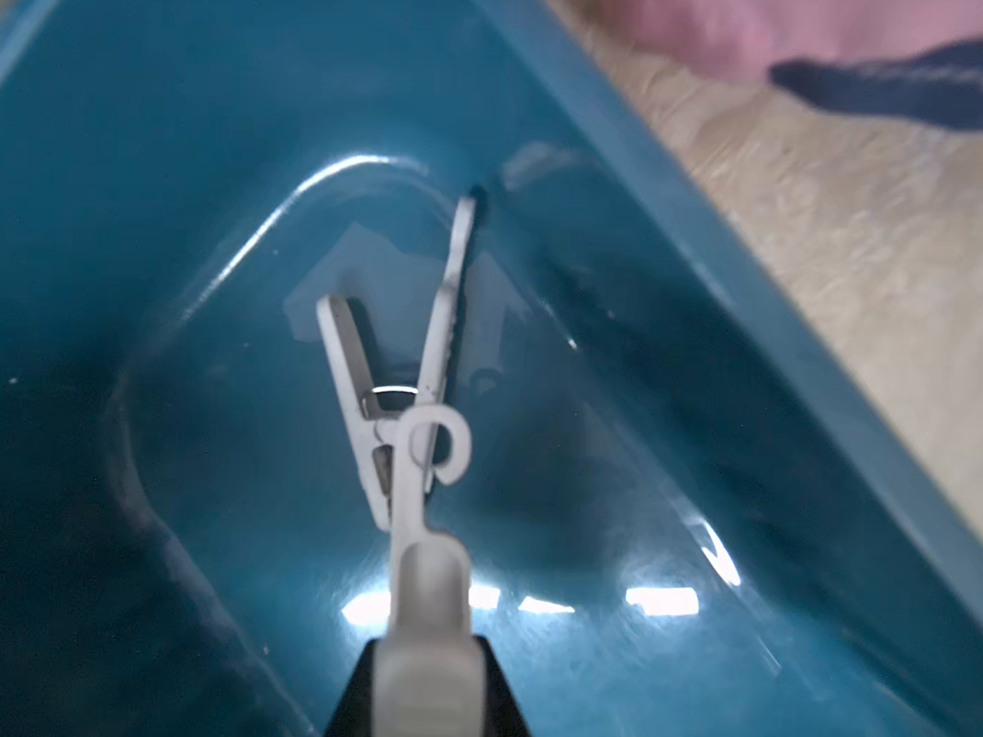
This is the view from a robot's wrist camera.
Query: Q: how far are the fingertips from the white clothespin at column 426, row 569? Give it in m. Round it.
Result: About 0.03 meters.
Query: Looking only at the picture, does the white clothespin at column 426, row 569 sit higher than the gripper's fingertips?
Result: Yes.
